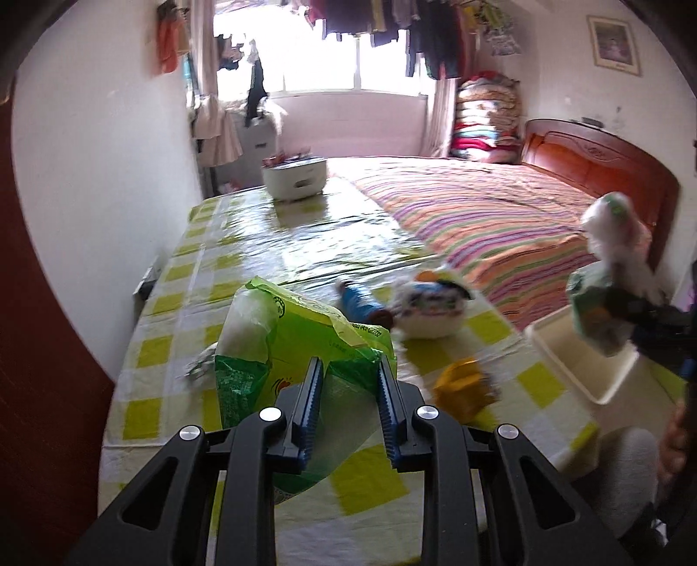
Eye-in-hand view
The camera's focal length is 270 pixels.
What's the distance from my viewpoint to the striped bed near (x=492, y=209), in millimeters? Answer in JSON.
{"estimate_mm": 710}
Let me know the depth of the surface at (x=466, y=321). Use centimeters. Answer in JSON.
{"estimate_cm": 33.9}
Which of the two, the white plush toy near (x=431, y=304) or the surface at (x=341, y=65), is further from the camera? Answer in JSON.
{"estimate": "surface at (x=341, y=65)"}
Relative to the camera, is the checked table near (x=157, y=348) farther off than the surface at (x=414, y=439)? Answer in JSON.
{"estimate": true}
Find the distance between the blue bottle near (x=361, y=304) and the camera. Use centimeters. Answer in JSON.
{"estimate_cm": 31.0}
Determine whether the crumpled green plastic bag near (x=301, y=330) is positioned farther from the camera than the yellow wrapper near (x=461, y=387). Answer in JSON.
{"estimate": false}
